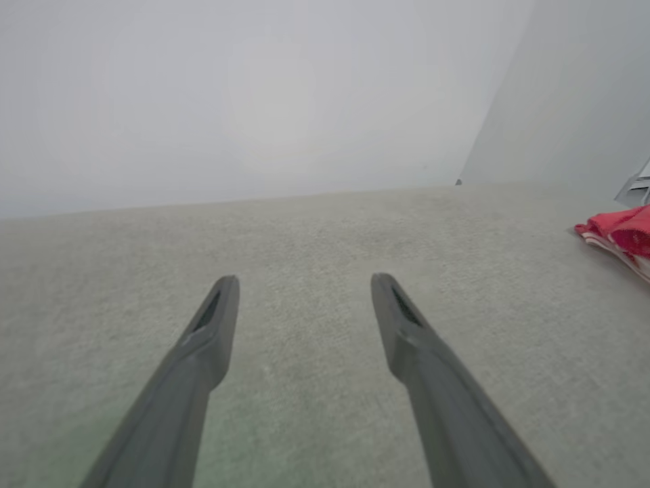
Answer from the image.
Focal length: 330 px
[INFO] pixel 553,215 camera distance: 37.6 cm
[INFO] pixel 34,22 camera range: 26.6 cm
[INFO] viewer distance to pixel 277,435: 13.4 cm
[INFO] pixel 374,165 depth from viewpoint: 57.2 cm
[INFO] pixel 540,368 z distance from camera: 18.6 cm
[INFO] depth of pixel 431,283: 22.8 cm
